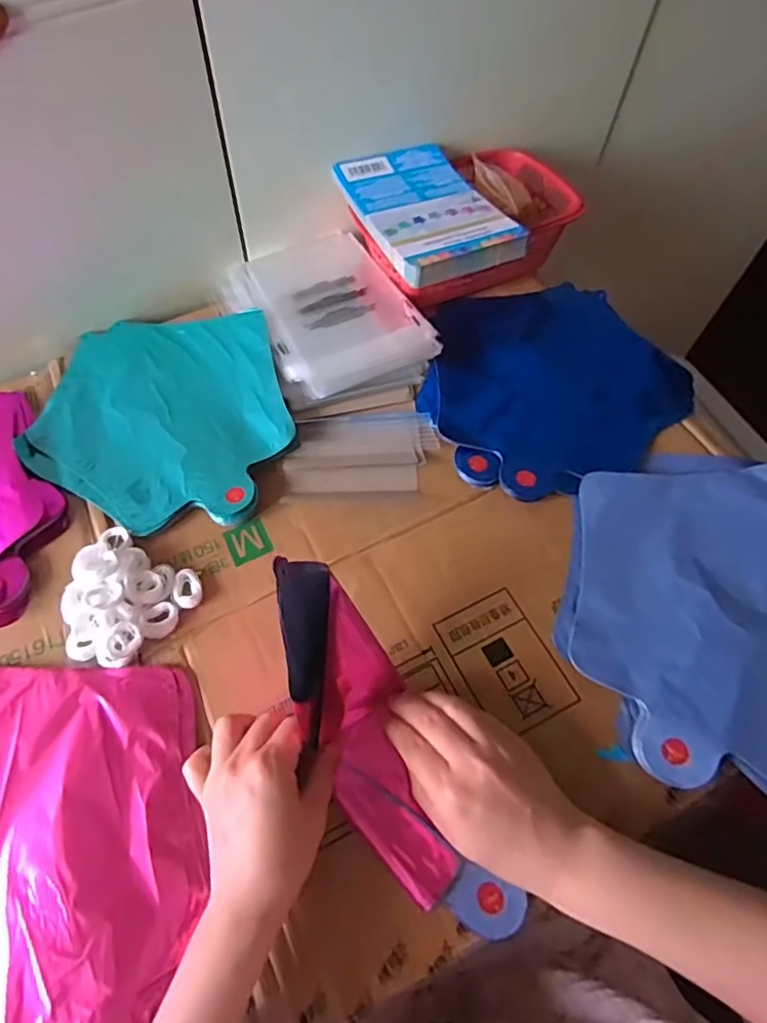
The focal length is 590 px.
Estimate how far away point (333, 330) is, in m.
0.591
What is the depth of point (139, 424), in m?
0.526
